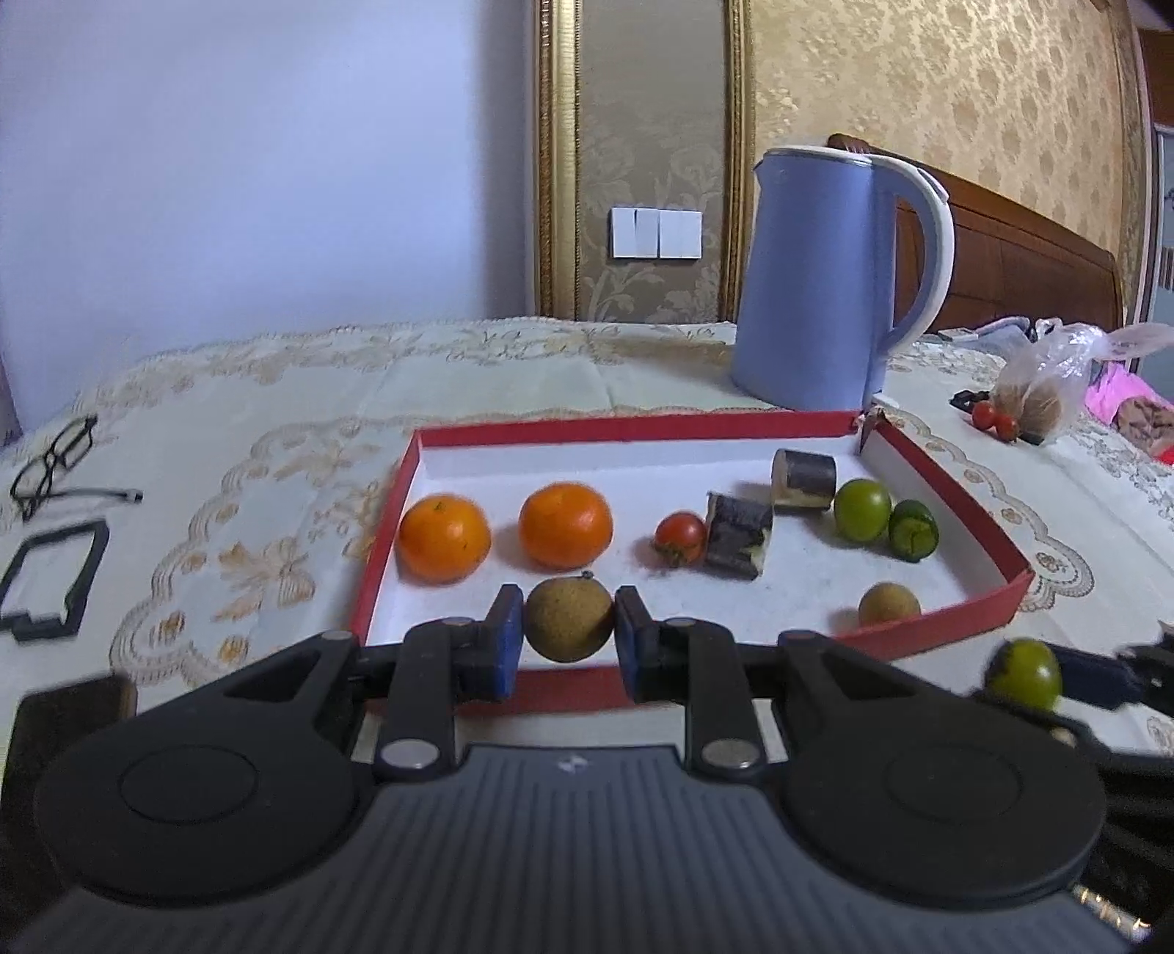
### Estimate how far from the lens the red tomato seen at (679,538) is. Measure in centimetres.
25.8cm

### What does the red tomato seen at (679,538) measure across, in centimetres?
2.6cm

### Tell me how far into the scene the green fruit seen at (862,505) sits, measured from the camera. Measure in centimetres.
27.1cm

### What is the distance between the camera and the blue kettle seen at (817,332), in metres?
0.420m

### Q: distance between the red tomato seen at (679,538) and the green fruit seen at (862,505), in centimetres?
11.1cm

